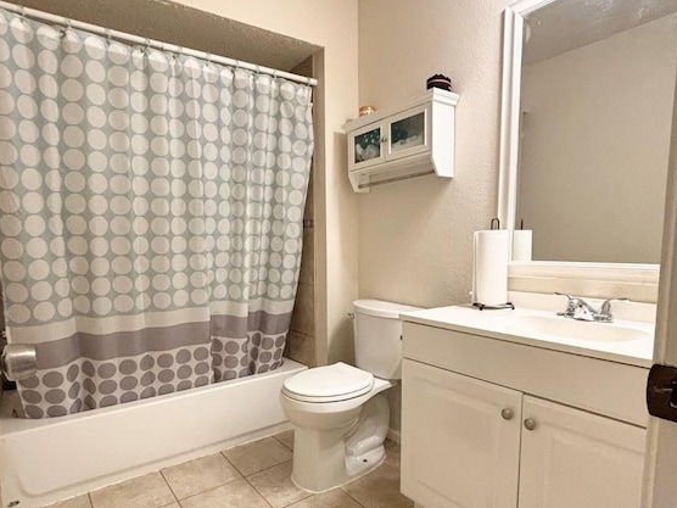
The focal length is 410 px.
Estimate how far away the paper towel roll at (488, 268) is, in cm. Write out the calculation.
Opposite edges: (491, 229), (490, 307)
True size ≈ 28.4 cm
Apparent size = √((491 − 490)² + (307 − 229)²) = 78 px
Distance from the camera = focal length × true size ÷ apparent size = 410 × 28.4 ÷ 78 = 149.3 cm
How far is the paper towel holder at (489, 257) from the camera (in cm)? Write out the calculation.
Opposite edges: (493, 218), (494, 309)
True size ≈ 33.9 cm
Apparent size = √((494 − 493)² + (309 − 218)²) = 91 px
Distance from the camera = focal length × true size ÷ apparent size = 410 × 33.9 ÷ 91 = 152.7 cm
